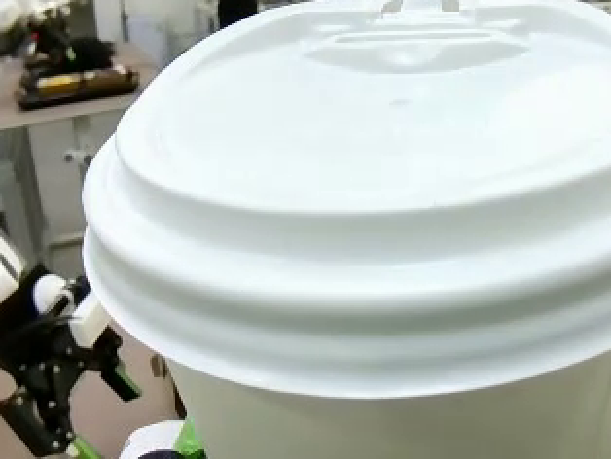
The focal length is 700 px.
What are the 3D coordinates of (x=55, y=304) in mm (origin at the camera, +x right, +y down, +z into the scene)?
(-203, 62, 549)

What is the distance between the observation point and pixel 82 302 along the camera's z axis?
57.4 centimetres

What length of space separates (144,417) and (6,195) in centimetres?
154.6

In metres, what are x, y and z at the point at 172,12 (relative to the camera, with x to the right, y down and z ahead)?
(-1.296, -2.032, 6.443)

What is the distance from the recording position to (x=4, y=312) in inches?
20.66

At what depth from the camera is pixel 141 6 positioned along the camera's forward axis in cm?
630.1

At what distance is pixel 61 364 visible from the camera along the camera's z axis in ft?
1.879

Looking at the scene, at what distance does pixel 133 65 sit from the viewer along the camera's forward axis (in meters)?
2.536

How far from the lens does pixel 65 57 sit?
234.3cm

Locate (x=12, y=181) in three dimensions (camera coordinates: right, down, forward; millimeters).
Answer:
(-917, -135, 2087)

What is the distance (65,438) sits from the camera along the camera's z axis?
55.7cm

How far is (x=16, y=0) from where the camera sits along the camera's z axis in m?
2.080

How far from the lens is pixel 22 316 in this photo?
1.757 ft
